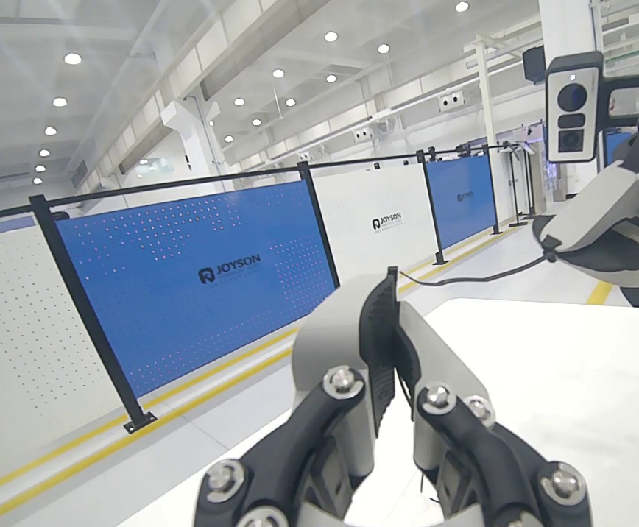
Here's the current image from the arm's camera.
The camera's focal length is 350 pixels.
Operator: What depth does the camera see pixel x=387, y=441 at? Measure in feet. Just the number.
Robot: 1.2
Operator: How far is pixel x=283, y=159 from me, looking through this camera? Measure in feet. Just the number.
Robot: 19.7
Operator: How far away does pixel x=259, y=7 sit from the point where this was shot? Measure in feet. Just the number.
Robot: 14.4
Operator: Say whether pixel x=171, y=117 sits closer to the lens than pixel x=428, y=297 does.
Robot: no
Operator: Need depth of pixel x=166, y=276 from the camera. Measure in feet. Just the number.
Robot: 7.0
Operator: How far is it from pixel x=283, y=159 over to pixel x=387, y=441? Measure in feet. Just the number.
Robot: 19.6
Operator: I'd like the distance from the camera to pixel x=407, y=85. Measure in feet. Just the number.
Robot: 17.8
